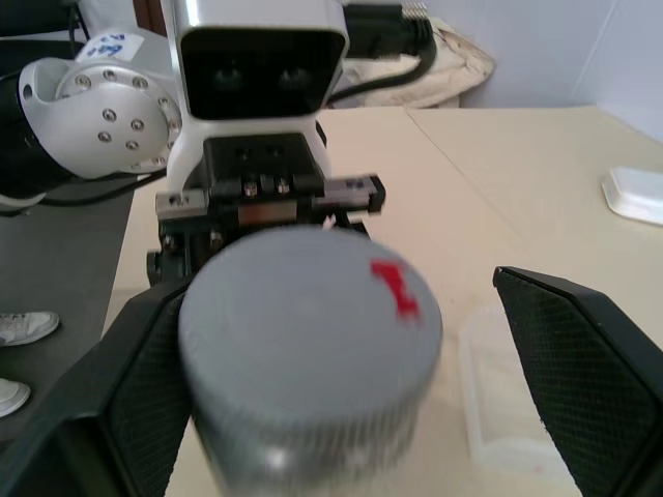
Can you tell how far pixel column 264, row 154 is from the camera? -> 5 inches or so.
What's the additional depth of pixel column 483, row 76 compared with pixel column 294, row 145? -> Just about 33 inches.
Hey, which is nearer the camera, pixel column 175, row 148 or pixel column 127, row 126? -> pixel column 175, row 148
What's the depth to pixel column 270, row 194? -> Its depth is about 5 inches.
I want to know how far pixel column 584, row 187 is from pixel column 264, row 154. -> approx 20 inches
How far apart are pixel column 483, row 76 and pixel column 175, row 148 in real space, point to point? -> 40 inches or so.
